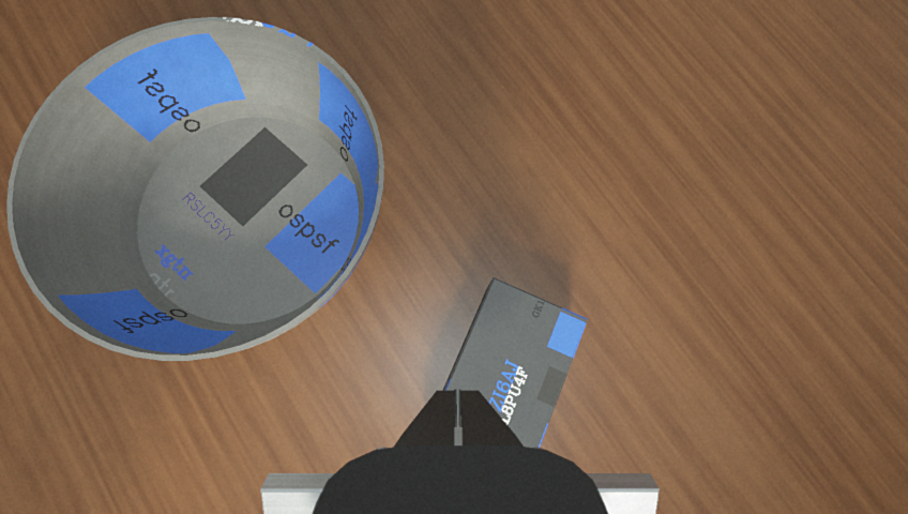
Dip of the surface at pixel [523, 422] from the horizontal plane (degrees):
0 deg
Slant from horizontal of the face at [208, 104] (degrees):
68 deg
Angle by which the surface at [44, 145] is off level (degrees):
80 deg
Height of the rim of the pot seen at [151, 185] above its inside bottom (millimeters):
49 mm
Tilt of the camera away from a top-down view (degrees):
14 deg
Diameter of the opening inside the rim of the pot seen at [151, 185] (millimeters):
133 mm
